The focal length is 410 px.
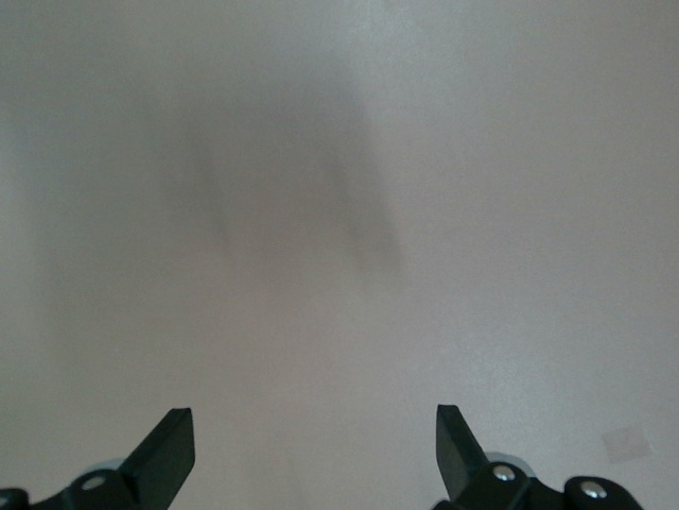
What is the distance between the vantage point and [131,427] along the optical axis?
0.336 meters

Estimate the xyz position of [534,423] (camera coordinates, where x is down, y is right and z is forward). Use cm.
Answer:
(11.9, 13.9, 29.6)

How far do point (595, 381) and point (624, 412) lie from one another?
2.9 centimetres

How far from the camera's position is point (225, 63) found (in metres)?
0.303

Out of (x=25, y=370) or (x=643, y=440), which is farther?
(x=25, y=370)

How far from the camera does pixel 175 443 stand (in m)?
0.135

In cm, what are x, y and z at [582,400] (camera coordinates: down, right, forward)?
(10.0, 17.1, 29.1)

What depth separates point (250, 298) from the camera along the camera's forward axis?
1.041 ft

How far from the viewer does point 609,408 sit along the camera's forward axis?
289mm

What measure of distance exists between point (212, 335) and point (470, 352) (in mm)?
197

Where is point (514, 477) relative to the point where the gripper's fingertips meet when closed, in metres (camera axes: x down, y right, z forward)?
(-0.009, 0.053, -0.064)

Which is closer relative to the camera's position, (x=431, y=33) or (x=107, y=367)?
(x=431, y=33)

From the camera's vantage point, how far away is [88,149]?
321 millimetres

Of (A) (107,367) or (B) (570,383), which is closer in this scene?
(B) (570,383)

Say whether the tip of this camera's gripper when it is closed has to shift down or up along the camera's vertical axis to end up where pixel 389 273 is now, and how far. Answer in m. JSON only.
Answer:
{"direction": "up", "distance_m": 0.052}

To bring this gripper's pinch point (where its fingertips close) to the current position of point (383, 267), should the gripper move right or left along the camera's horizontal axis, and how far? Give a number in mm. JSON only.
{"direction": "right", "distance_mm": 40}

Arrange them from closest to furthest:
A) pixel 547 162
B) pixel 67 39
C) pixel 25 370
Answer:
1. pixel 547 162
2. pixel 67 39
3. pixel 25 370

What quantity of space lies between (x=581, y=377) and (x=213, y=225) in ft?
0.956

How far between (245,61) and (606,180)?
268 mm

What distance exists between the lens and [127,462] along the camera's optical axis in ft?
0.380

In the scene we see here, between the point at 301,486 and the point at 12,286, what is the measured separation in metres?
0.288

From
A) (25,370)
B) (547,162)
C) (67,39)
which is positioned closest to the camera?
(547,162)

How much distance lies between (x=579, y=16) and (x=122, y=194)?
1.156 ft

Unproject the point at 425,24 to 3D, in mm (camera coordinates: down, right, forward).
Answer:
(-163, 58, 284)

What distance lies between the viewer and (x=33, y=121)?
12.78 inches

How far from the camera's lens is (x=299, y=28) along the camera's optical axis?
0.966ft

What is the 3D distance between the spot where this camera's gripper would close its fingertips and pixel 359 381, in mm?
152
